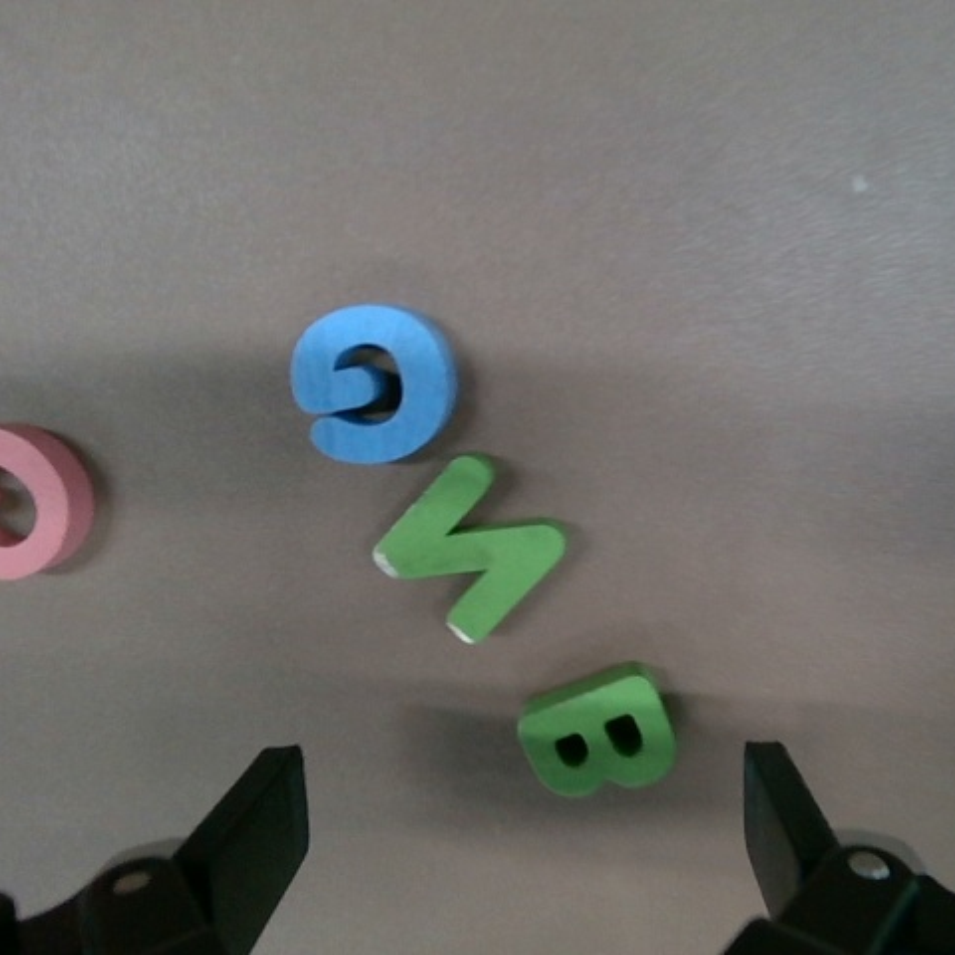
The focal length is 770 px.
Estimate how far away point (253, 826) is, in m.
0.125
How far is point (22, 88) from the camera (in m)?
0.150
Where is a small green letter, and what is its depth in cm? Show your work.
Location: (595, 731)
Opposite edges: (532, 763), (665, 713)
Size in pixels = √((665 − 532)² + (763 − 713)²) = 142 px
Actual size ≈ 3.0 cm
Distance = focal length × actual size ÷ size in pixels = 770 × 3.0 ÷ 142 = 16.3 cm
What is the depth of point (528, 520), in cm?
16.2
